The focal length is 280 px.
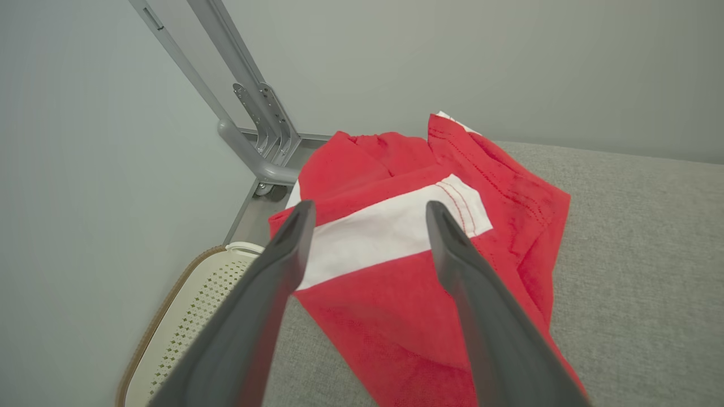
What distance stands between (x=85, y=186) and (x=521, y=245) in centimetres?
49.6

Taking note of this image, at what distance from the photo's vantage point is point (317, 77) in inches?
22.43

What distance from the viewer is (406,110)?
0.567 metres

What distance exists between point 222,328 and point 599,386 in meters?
0.182

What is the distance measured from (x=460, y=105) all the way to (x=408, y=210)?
431 mm

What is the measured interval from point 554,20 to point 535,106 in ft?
0.468

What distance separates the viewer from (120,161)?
0.387 m

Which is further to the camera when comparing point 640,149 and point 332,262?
point 640,149

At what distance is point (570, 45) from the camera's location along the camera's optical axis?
0.381 m

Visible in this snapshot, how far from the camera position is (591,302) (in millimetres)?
156

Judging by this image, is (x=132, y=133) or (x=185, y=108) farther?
(x=185, y=108)

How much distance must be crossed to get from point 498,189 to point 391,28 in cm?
38.0

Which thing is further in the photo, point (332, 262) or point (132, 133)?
point (132, 133)

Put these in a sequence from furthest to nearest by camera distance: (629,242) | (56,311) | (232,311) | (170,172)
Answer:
(170,172)
(56,311)
(629,242)
(232,311)

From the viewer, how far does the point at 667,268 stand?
158 mm

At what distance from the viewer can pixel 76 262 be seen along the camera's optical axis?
13.50 inches

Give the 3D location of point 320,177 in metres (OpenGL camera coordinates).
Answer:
(-0.030, 0.012, -0.201)

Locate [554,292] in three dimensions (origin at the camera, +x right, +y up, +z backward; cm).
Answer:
(11.7, -6.0, -16.4)

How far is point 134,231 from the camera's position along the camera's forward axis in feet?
1.355

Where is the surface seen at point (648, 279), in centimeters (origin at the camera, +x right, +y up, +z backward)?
(17.3, -5.2, -15.7)

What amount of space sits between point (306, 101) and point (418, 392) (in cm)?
61.2

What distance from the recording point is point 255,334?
6.2 cm

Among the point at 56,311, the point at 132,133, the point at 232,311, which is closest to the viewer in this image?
the point at 232,311
